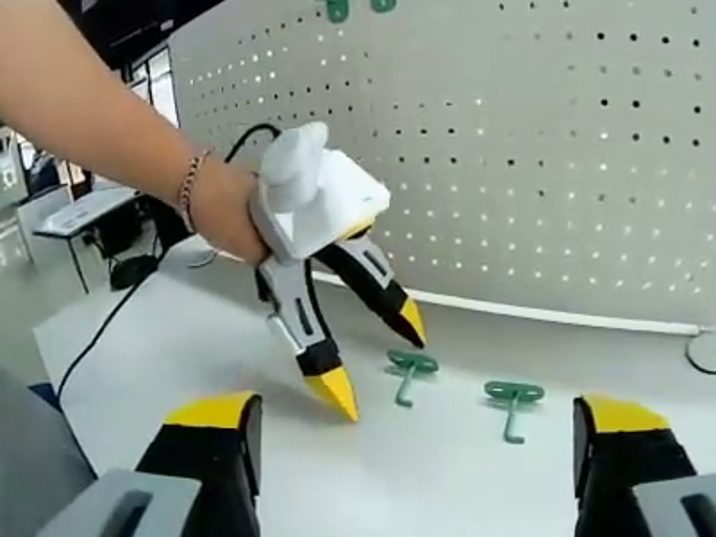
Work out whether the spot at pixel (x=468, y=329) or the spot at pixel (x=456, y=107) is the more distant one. the spot at pixel (x=468, y=329)
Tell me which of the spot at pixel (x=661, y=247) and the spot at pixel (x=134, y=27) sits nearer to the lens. the spot at pixel (x=661, y=247)
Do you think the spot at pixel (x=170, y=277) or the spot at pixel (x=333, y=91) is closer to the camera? the spot at pixel (x=333, y=91)
